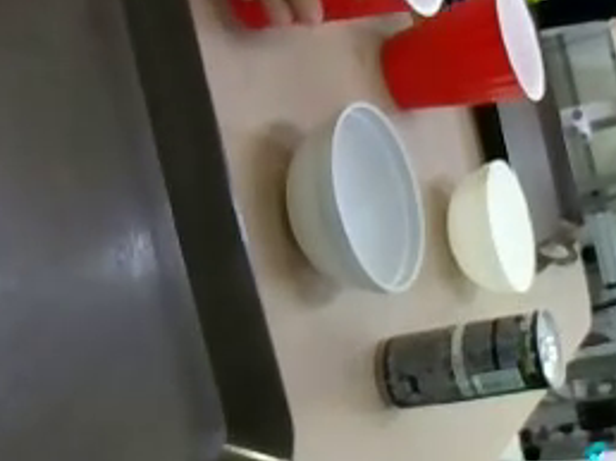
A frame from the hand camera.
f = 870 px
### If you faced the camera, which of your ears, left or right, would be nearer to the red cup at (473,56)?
left

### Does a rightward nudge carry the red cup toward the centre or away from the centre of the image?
away from the centre

